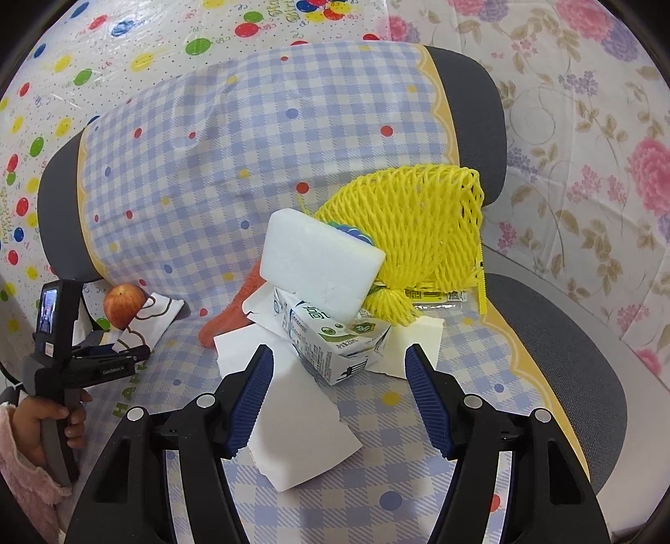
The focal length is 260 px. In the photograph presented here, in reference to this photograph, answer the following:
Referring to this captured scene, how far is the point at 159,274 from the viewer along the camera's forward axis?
0.313 metres

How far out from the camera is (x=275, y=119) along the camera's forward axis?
0.844ft

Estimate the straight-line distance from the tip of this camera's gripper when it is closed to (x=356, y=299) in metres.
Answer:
0.091

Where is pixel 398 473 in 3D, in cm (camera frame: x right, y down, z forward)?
(4.2, 13.1, 14.2)

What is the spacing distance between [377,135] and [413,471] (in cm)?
34.3

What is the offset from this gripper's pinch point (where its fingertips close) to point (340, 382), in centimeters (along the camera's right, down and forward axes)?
(0.1, 4.9, 8.7)

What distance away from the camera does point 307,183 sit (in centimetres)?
29.2

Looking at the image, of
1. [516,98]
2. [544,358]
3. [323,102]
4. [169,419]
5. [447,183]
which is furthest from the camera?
[516,98]

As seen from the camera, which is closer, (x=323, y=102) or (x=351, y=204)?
(x=351, y=204)

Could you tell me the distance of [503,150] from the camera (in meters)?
0.282

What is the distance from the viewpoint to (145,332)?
28.1 centimetres

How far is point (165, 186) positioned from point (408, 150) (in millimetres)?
307

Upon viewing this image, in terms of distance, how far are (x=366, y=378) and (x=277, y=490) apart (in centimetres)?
12.3

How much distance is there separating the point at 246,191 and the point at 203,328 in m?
0.171

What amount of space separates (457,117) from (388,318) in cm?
28.3

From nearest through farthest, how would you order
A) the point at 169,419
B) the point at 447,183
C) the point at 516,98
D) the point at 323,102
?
the point at 169,419 → the point at 447,183 → the point at 323,102 → the point at 516,98

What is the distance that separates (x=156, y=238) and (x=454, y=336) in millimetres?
385

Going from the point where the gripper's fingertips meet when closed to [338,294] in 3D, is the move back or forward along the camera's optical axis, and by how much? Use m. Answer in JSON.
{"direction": "forward", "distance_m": 0.089}

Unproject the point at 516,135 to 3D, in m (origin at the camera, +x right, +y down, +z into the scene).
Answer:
(0.321, -0.268, 0.322)

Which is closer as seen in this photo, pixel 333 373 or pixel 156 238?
pixel 333 373

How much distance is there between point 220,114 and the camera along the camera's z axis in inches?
9.49

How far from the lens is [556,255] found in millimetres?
337

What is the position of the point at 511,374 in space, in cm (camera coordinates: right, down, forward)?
(16.3, 8.3, 19.1)

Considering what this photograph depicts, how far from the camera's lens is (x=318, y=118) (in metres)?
0.263

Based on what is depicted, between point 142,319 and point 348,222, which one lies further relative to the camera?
point 142,319

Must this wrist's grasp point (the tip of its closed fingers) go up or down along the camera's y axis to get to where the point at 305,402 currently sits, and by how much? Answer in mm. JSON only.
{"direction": "down", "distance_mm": 61}

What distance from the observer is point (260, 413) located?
185mm
